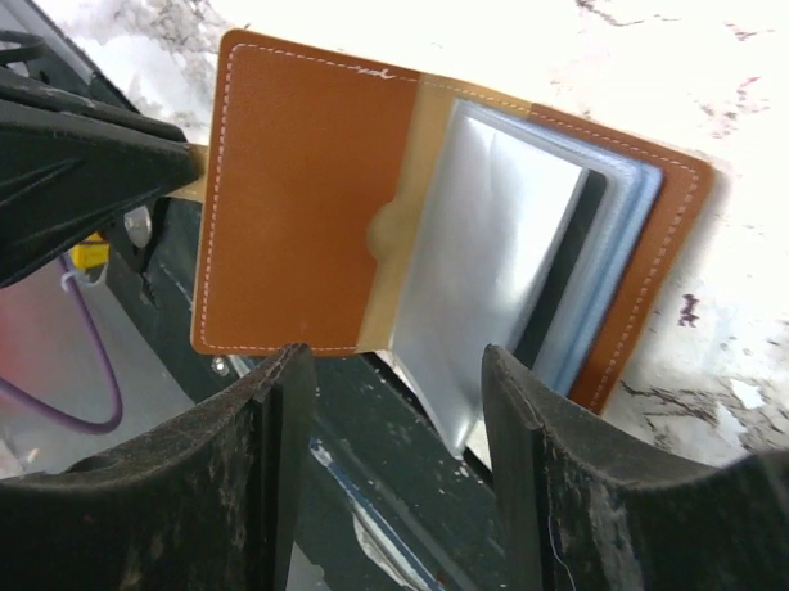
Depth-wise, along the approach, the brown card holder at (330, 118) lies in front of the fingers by 64 millimeters.
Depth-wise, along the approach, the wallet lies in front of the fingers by 54 millimeters.
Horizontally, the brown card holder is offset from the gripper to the left.
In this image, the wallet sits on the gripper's right.
